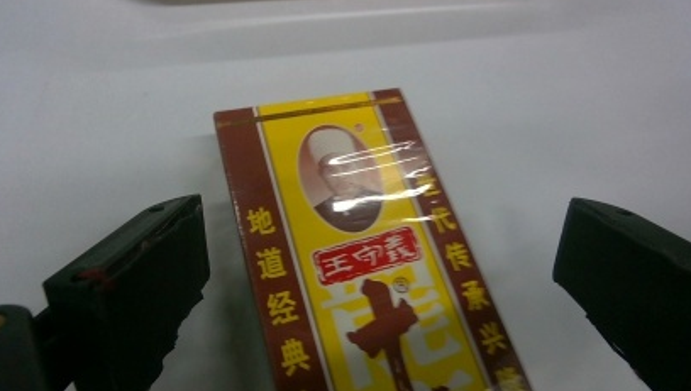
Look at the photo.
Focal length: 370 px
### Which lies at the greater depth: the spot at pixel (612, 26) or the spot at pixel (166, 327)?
The spot at pixel (612, 26)

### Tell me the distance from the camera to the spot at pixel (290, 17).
15.7 centimeters

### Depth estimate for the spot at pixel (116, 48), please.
13.3 centimeters

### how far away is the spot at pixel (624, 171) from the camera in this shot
15.7 centimeters

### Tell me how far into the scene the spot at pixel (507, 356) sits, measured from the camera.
8.9 centimeters

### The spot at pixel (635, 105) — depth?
17.8 centimeters

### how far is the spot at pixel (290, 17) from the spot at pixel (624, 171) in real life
15.8 centimeters

